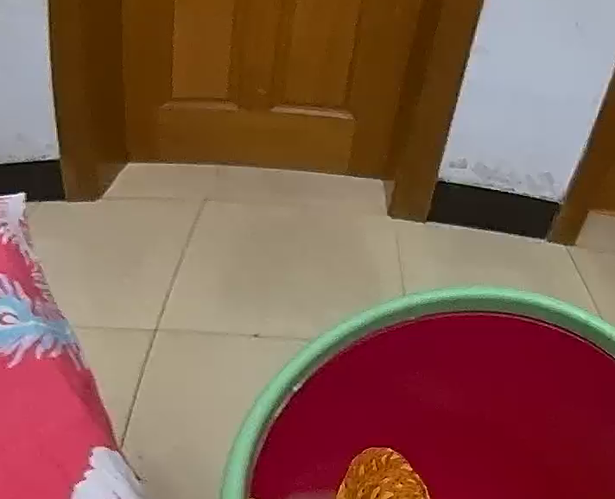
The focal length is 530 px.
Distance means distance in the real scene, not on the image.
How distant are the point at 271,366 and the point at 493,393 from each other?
68.1 centimetres

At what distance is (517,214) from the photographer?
53.73 inches

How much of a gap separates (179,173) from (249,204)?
0.887 ft

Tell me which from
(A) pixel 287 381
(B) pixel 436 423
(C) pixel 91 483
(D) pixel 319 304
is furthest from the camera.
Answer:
(D) pixel 319 304

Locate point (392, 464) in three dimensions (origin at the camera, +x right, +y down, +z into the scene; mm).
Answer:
(21, 54, 125)

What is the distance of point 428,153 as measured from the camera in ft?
4.203

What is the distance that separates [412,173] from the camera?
4.329 ft

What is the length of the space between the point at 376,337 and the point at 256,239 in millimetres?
1003

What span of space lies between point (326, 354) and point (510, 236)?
125.6cm

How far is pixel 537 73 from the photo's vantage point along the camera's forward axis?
1142mm

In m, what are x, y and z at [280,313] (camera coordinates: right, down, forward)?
(-0.055, 0.128, 1.071)

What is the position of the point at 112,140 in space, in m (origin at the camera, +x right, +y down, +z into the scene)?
(-0.556, -0.335, 1.446)

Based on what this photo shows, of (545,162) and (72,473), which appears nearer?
(72,473)

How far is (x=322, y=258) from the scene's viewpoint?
122.9 centimetres

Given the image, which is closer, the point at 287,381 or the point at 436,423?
the point at 287,381

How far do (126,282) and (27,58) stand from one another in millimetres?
671

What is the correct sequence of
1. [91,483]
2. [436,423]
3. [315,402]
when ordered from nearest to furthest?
[91,483]
[315,402]
[436,423]

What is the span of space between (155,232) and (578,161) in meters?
1.076

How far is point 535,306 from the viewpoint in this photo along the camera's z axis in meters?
0.277

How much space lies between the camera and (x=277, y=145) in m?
1.523

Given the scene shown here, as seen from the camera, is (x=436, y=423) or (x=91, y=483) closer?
(x=91, y=483)

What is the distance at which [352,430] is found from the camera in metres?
0.305

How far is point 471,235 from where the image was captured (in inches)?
53.91
